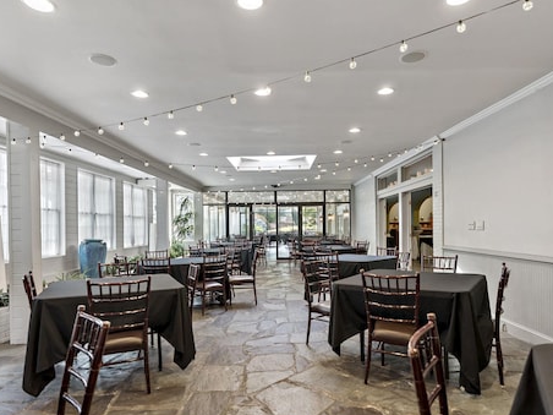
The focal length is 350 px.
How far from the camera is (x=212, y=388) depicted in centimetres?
291

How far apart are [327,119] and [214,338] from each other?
3.41 metres

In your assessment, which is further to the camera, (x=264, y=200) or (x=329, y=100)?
(x=264, y=200)

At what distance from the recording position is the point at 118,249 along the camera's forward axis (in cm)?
973

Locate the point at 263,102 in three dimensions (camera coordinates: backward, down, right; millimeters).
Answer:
(-4505, -1316, -164)

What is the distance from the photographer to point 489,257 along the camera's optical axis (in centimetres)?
483

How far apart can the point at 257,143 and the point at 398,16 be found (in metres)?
4.31

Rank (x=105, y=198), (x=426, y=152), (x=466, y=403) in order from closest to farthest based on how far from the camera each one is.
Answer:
(x=466, y=403) < (x=426, y=152) < (x=105, y=198)

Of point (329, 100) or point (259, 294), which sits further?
point (259, 294)

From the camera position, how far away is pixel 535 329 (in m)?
3.93

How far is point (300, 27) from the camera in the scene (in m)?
2.80

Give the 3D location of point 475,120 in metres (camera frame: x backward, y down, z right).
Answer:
(-5.23, -1.26, 2.90)

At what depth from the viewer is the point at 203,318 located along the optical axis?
5138 millimetres

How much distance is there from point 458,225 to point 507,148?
5.28 ft

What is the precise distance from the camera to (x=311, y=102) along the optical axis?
453 cm

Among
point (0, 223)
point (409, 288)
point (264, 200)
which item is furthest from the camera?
point (264, 200)

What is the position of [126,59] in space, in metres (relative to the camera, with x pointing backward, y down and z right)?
(-3.30, -1.35, -1.38)

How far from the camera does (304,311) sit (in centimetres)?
537

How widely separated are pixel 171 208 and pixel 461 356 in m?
12.5

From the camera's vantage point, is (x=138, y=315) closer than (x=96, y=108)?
Yes

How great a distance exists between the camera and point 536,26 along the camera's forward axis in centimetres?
286

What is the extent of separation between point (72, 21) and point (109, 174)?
24.2ft

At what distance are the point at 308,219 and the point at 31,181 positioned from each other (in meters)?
10.4
